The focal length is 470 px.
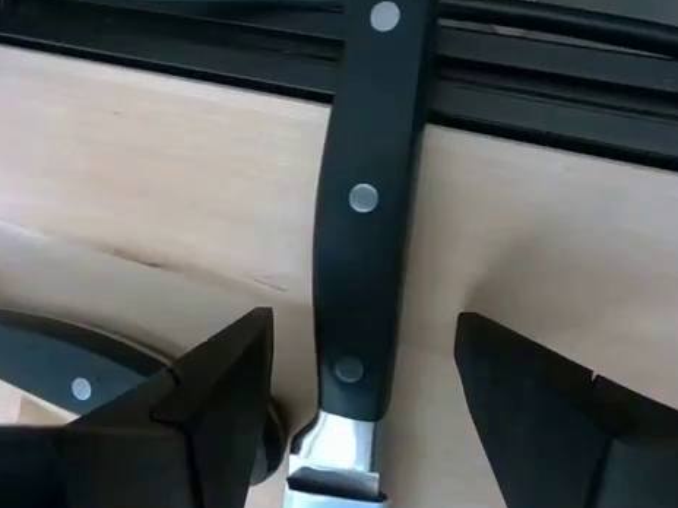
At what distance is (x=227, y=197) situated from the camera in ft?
0.36

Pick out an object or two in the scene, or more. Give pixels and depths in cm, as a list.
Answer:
- black-handled knife (354, 210): 8.9 cm

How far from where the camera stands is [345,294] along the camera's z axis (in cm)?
9.1

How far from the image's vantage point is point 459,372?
0.10 metres

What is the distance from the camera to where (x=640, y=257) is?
9.1 centimetres

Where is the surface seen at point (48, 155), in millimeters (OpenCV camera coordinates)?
(-75, -26, 120)

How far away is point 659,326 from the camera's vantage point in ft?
0.30

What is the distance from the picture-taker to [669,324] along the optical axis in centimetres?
9.0

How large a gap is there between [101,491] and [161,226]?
0.08 m

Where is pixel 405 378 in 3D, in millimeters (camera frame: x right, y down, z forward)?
(14, 27, 102)

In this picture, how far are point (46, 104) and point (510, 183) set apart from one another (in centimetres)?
11.5

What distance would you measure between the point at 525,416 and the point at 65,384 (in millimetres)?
100

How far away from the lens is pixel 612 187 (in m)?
0.09

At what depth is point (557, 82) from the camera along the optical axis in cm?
9.3

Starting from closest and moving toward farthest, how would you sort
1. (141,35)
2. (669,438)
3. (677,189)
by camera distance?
(669,438) → (677,189) → (141,35)

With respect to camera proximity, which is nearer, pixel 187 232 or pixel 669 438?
pixel 669 438

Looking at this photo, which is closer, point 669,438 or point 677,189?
point 669,438
